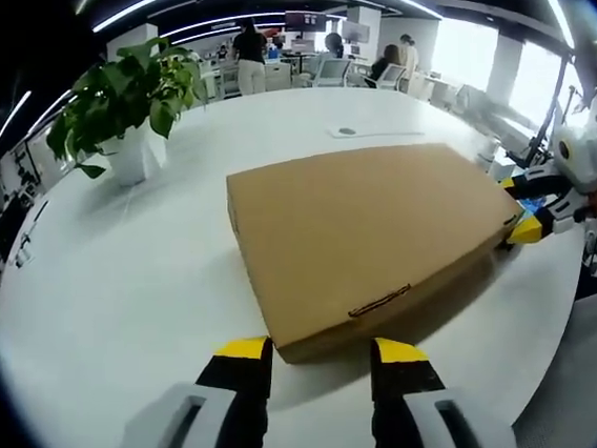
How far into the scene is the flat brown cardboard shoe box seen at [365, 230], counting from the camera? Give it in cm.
about 14.1 cm

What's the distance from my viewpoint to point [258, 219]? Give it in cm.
about 15.1 cm

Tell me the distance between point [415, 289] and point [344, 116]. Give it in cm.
about 58.3 cm

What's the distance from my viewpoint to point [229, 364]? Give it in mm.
about 69 mm

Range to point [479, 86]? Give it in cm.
about 247.2 cm

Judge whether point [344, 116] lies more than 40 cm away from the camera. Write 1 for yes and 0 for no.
1

